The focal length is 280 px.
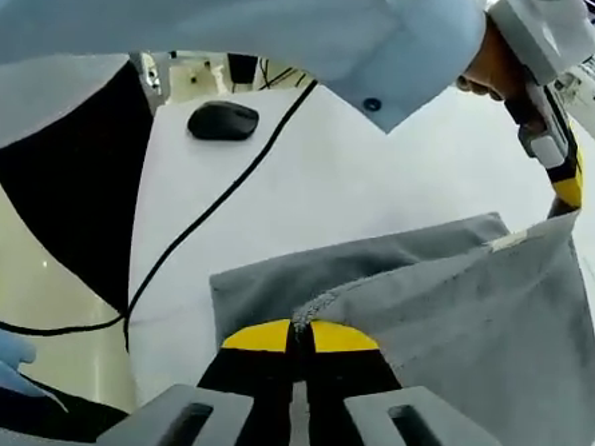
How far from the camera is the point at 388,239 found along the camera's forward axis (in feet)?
0.880

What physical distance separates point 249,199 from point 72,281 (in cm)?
133.8

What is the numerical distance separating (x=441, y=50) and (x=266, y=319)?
222mm

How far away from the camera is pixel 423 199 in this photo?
0.996ft

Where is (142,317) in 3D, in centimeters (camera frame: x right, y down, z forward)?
(-13.4, 8.6, 21.1)

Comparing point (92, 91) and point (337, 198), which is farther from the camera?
point (92, 91)

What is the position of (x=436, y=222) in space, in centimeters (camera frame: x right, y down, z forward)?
(15.3, 0.2, 28.5)

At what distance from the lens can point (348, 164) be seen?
1.089ft

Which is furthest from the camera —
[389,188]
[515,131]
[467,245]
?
[515,131]

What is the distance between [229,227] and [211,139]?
0.145m

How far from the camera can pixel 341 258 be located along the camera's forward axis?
0.249 metres

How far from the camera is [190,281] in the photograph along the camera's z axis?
23.6 centimetres

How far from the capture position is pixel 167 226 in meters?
0.269

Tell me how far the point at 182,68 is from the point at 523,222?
249.6 centimetres

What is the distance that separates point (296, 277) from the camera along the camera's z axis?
23.6 centimetres

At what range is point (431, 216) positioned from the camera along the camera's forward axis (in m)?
0.289

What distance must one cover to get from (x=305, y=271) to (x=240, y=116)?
0.740 feet

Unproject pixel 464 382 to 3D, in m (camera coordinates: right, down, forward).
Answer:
(0.143, 0.142, 0.184)

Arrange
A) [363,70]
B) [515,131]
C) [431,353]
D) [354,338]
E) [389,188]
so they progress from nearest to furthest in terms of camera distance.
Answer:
1. [354,338]
2. [363,70]
3. [431,353]
4. [389,188]
5. [515,131]

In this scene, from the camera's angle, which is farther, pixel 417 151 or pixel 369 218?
pixel 417 151

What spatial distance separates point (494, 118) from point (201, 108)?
546mm

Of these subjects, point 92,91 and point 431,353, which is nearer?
point 431,353

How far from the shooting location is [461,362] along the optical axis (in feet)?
0.638
